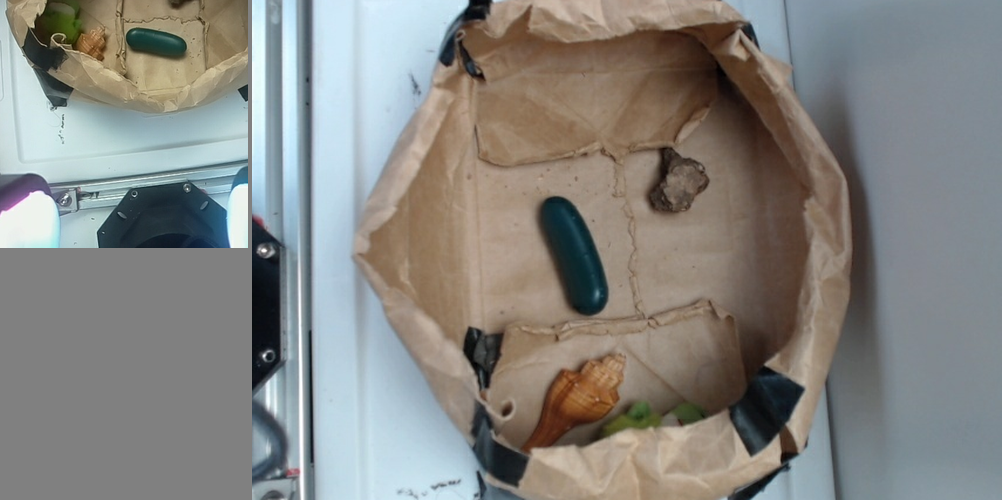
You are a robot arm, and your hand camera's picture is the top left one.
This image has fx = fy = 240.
the plastic pickle at pixel column 156, row 42_width (inches): 1
longest extent of the plastic pickle at pixel column 156, row 42 (inches): 3
d(the plastic pickle at pixel column 156, row 42, the white board at pixel column 169, row 133) (inches): 4
